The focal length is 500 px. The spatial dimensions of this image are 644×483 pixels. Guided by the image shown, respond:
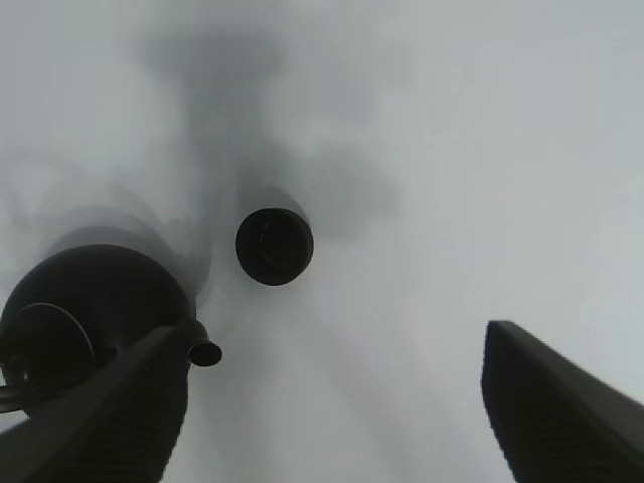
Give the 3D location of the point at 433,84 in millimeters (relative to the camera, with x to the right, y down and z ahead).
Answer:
(68, -86, 309)

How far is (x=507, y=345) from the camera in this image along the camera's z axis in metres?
0.101

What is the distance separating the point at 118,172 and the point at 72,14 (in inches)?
4.47

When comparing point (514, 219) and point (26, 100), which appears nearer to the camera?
point (514, 219)

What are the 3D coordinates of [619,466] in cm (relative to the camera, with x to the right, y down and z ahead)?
(3.9, 3.2, 6.6)

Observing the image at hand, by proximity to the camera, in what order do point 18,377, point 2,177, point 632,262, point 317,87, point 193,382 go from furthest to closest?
point 2,177
point 317,87
point 632,262
point 18,377
point 193,382

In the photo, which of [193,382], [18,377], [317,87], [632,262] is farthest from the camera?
[317,87]

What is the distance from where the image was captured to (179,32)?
34.1 cm

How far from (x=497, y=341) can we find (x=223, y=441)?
1.028ft

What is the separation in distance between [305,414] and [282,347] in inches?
1.90

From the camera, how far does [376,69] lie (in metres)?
0.317

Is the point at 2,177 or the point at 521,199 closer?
the point at 521,199

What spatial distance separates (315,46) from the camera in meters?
0.325

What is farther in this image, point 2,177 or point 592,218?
point 2,177

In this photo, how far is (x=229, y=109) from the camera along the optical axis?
1.126 feet

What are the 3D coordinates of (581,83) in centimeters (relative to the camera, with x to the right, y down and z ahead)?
(14.6, -8.0, 28.8)

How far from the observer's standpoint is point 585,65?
28.7cm

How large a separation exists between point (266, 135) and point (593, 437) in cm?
29.2

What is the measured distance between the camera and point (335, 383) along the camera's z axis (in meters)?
0.343

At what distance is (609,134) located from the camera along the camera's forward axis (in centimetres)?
28.6

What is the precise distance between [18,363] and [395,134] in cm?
24.4

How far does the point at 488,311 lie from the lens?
0.312 m

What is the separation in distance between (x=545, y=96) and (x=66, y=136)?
32.1cm
